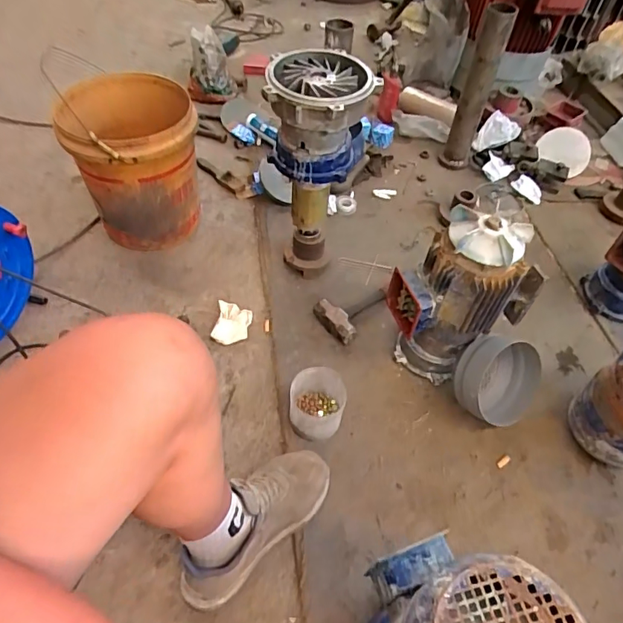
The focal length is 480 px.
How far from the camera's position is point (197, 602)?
75.0 centimetres

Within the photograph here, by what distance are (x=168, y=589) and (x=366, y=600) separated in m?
0.331

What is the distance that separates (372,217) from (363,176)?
0.186 metres

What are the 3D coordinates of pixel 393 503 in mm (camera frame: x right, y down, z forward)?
(153, 359, 894)

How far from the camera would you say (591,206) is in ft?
4.910

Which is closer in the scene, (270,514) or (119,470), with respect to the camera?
(119,470)

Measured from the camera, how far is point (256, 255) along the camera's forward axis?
1.324 m

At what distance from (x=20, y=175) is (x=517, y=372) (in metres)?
1.504

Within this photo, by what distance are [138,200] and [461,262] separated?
0.767m

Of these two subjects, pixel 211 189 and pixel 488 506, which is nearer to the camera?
pixel 488 506

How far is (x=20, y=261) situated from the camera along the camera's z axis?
1001 mm

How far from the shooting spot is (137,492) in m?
0.410

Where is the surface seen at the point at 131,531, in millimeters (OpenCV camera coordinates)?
(-314, 385, 847)

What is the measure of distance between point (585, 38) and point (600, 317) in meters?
1.591

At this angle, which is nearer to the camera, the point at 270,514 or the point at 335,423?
the point at 270,514

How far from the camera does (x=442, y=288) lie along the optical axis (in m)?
0.863

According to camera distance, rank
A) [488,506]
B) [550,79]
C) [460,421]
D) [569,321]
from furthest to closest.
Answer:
[550,79], [569,321], [460,421], [488,506]

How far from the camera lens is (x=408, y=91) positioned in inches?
67.11

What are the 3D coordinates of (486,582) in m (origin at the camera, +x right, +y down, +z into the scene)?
(0.166, 0.255, 0.452)

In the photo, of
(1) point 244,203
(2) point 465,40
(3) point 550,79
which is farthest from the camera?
(3) point 550,79

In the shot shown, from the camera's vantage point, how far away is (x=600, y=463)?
0.967m

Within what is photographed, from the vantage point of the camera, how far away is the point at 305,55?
925 mm

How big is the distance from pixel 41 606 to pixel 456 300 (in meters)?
0.723
